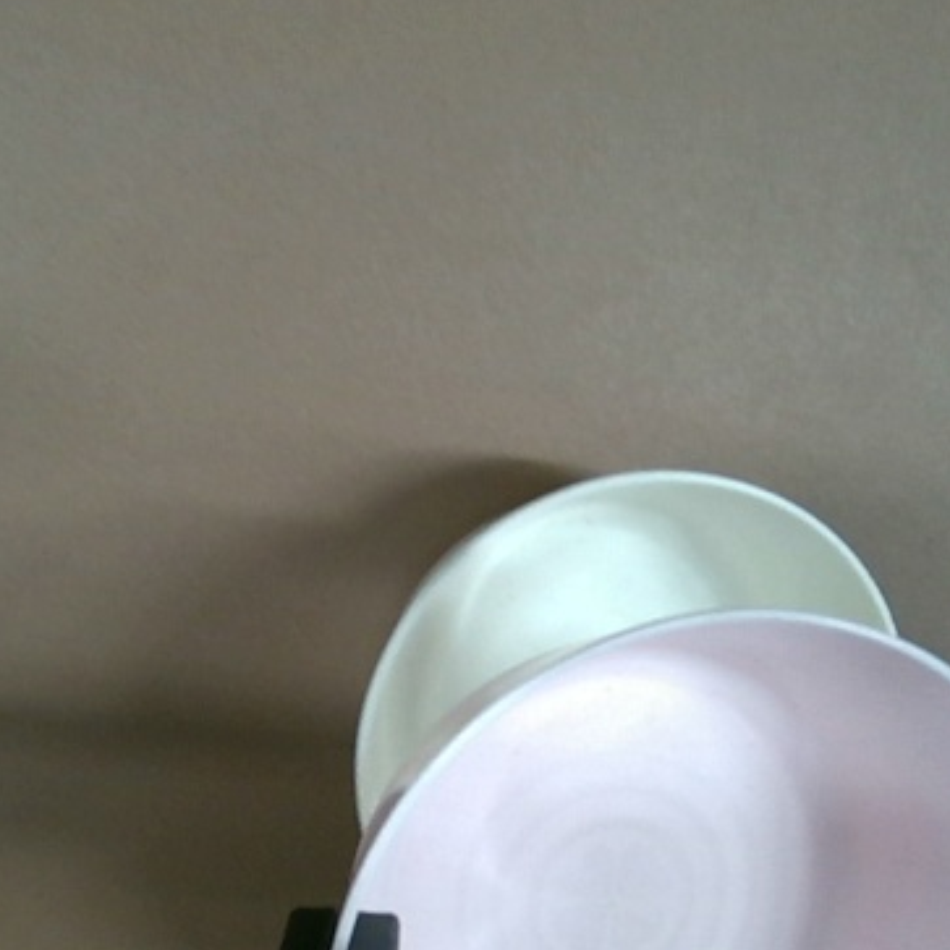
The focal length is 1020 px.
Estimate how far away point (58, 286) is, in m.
0.211
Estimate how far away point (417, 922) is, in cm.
17.5
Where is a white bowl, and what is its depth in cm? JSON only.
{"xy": [611, 553], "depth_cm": 22.5}
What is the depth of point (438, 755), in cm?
15.5
